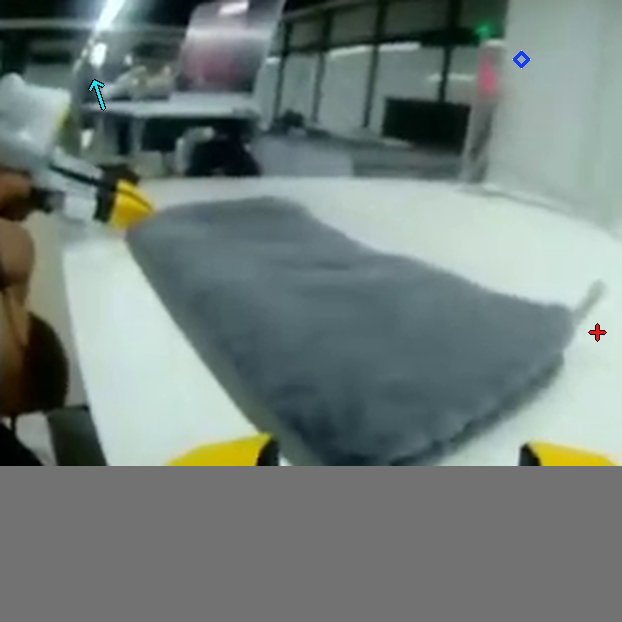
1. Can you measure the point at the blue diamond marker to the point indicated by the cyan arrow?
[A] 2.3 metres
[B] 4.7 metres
B
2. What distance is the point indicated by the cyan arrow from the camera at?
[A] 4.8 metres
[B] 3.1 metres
A
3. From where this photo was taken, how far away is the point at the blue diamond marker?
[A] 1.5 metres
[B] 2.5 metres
B
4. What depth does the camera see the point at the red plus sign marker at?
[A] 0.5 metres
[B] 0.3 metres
B
